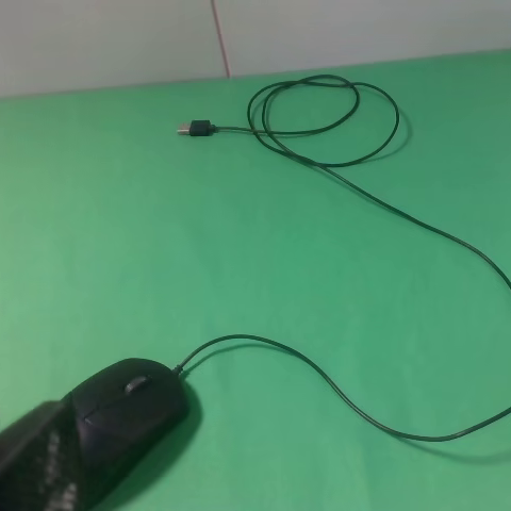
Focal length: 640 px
What's the along-axis gap between the gripper tips and the mouse at (x=129, y=405)?
approx. 22.4 cm

side-to-side offset of the mouse at (x=129, y=405) from fingertips
left by 10.7 cm

